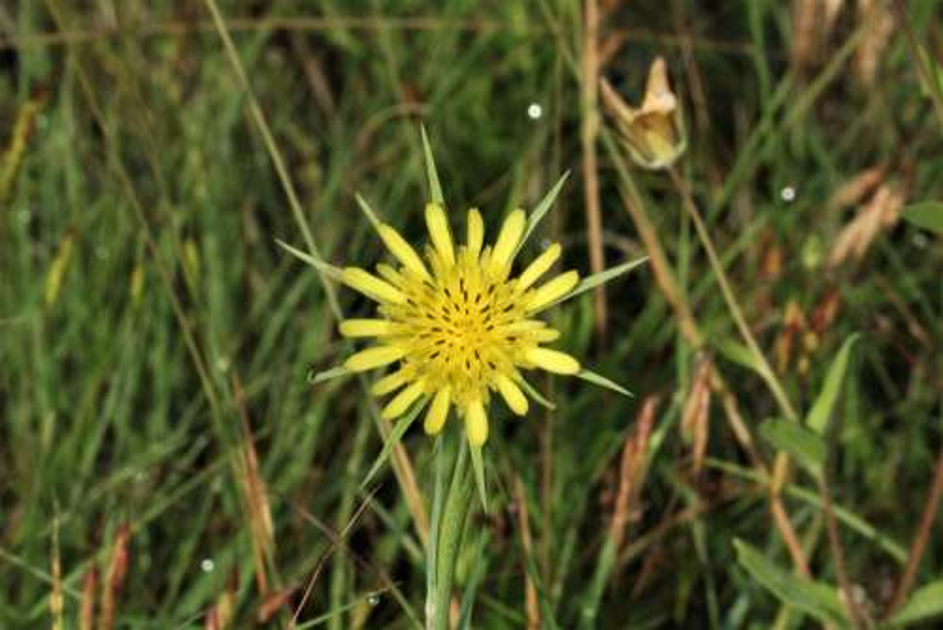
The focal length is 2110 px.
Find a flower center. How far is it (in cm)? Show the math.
Location: (461, 329)
Edges: (449, 266), (472, 398)
Apparent size = √((472 - 449)² + (398 - 266)²) = 134 px
Physical size ≈ 2.5 cm
Depth = focal length × physical size / apparent size = 2110 × 2.5 / 134 = 39.4 cm
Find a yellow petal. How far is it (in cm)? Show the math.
Location: (372, 285)
Edges: (342, 272), (404, 300)
Apparent size = √((404 - 342)² + (300 - 272)²) = 68 px
Physical size ≈ 1.3 cm
Depth = focal length × physical size / apparent size = 2110 × 1.3 / 68 = 40.3 cm
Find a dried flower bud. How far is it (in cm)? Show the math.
Location: (649, 121)
Edges: (651, 65), (662, 166)
Apparent size = √((662 - 651)² + (166 - 65)²) = 102 px
Physical size ≈ 2.2 cm
Depth = focal length × physical size / apparent size = 2110 × 2.2 / 102 = 45.5 cm
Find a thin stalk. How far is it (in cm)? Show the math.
Location: (732, 298)
Edges: (670, 168), (791, 419)
Apparent size = √((791 - 670)² + (419 - 168)²) = 279 px
Physical size ≈ 6.0 cm
Depth = focal length × physical size / apparent size = 2110 × 6.0 / 279 = 45.4 cm
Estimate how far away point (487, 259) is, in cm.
39.9
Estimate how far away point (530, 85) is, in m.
0.60
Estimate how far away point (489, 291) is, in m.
0.40
